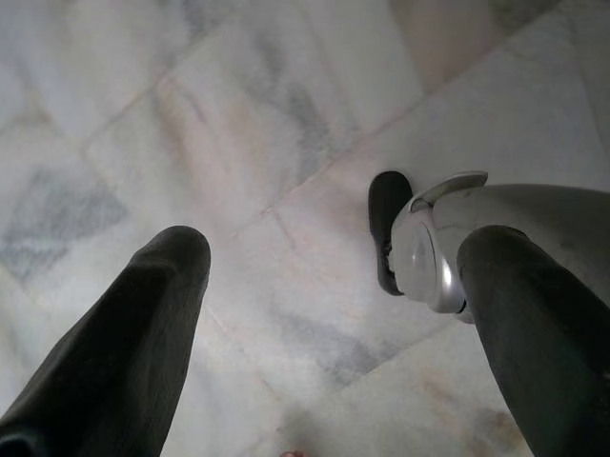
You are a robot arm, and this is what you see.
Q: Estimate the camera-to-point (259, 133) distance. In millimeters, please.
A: ~594 mm
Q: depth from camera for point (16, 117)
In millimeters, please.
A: ~623 mm
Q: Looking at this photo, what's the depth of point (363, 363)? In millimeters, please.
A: ~621 mm
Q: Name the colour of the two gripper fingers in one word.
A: Black
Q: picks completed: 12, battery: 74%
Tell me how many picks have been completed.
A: 12 picks have been completed.
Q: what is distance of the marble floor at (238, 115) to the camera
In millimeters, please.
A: ~593 mm
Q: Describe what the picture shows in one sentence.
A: Two dark gripper fingers reach in over a pale marble tiled floor, with a silver-grey object with a black end on the right.
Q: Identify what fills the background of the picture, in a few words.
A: A marble tiled floor
